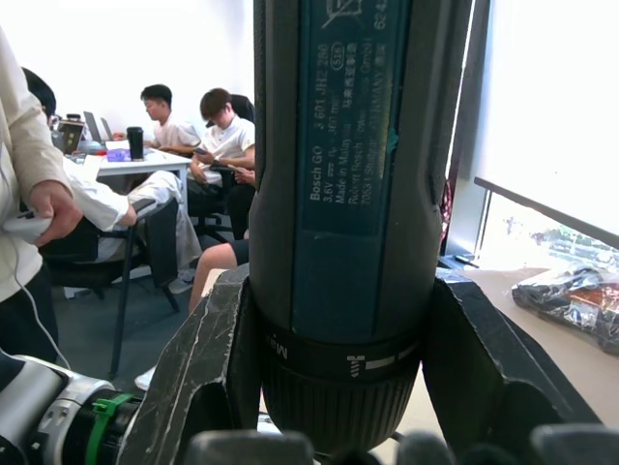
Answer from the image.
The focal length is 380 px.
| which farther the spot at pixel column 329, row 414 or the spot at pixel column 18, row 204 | The spot at pixel column 18, row 204 |
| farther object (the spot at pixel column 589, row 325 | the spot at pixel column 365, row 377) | The spot at pixel column 589, row 325 |
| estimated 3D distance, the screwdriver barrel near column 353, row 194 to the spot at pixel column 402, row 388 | 4.6 centimetres |
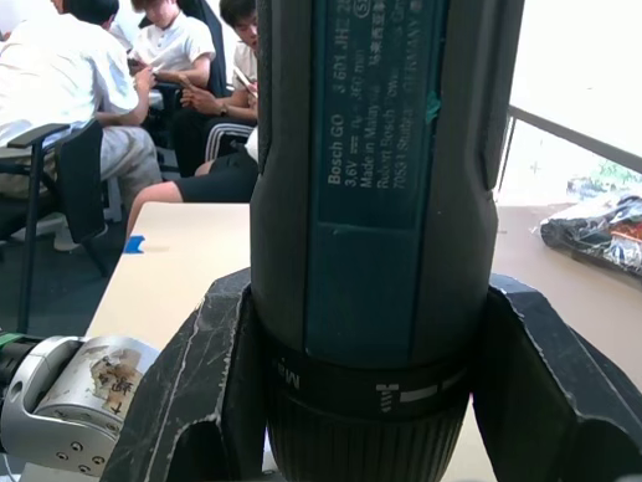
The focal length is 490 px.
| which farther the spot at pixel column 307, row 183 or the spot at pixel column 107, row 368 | The spot at pixel column 107, row 368 |
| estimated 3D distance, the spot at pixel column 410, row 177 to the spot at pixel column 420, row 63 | 1.3 centimetres |
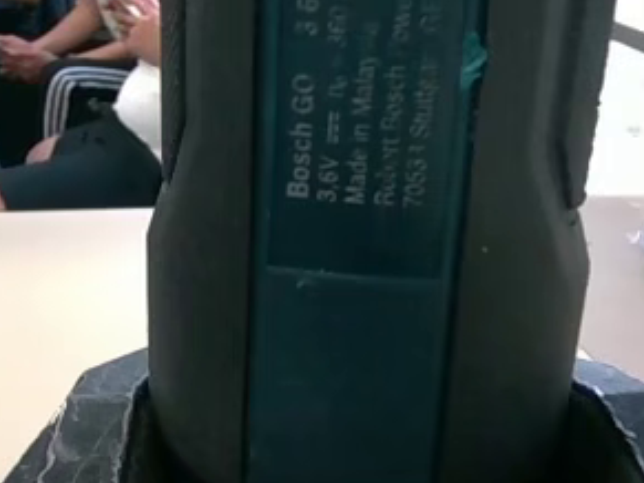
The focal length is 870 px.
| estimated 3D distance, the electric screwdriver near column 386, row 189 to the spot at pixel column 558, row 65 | 1.5 centimetres |
